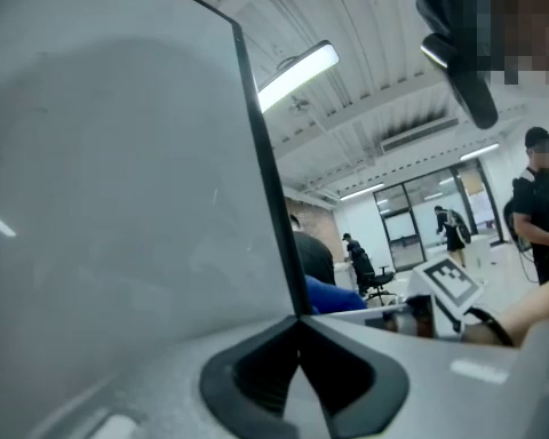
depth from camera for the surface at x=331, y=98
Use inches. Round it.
About 66 inches from the camera.

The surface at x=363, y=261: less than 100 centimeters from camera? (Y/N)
N

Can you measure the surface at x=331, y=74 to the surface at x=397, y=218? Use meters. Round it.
Close to 3.71 meters.

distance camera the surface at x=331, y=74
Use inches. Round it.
Around 54 inches.

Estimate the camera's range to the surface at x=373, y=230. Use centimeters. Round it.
Depth: 385 centimeters.

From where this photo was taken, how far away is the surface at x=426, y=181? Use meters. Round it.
Looks like 3.24 meters.

